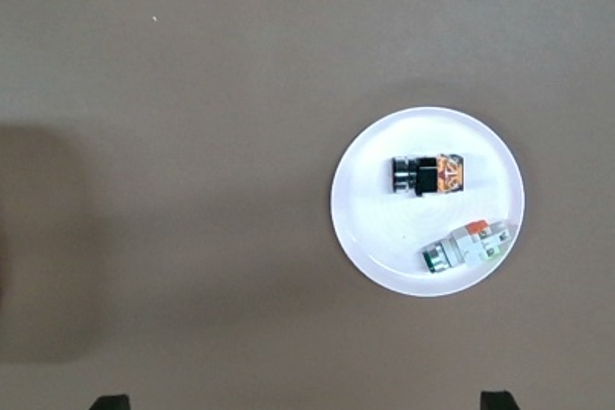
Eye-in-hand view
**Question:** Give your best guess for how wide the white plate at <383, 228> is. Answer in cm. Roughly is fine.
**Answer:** 18 centimeters

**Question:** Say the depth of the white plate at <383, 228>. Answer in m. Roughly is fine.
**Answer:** 0.59 meters

